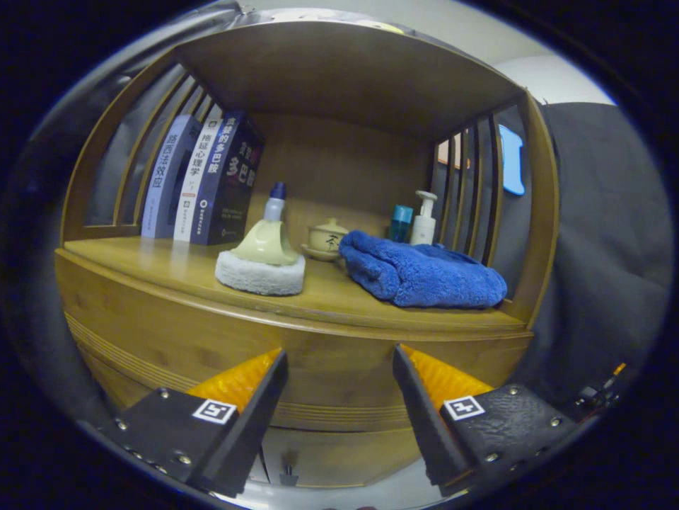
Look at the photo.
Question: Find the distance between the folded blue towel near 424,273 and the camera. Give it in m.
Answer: 0.182m

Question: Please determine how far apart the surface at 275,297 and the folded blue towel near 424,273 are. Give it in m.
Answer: 0.119m

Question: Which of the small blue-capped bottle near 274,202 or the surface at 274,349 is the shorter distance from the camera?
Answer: the surface at 274,349

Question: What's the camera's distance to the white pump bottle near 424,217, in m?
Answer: 0.418m

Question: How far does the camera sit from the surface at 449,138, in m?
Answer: 0.412m

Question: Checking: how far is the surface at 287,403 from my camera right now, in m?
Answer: 0.135m

